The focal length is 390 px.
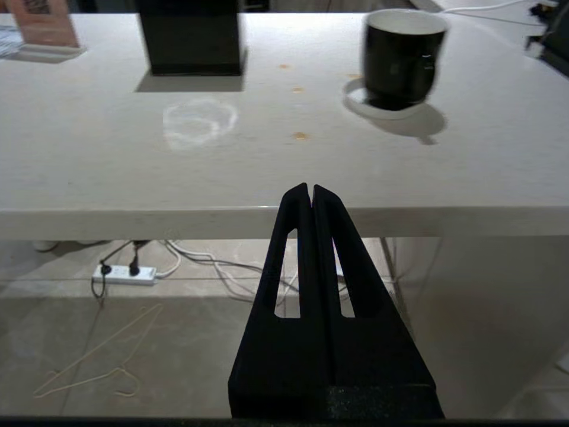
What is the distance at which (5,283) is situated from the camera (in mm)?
1294

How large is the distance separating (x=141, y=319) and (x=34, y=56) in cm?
84.5

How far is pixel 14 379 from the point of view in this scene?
1.068m

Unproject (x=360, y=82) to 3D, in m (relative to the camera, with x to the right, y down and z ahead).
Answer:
(0.095, -0.167, 0.498)

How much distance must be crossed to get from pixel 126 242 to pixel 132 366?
48.8 cm

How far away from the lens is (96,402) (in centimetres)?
102.9

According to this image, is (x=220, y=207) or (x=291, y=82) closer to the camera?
(x=220, y=207)

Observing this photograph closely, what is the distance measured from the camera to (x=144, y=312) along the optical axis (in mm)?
1225

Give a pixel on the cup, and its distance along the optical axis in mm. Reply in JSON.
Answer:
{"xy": [401, 59], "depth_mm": 413}

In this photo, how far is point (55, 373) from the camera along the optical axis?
3.546 ft

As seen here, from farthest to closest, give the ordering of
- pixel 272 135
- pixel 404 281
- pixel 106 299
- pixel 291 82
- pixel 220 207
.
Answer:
pixel 106 299 → pixel 404 281 → pixel 291 82 → pixel 272 135 → pixel 220 207

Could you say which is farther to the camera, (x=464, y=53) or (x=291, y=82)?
(x=464, y=53)

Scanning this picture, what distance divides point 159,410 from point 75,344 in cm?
35.1

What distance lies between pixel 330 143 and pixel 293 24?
16.42 inches

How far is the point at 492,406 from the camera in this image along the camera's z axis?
0.700 m

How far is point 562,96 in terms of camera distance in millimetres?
516

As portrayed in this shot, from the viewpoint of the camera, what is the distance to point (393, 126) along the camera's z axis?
452 millimetres

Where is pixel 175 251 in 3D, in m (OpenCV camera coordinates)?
(-0.404, 0.140, 1.409)
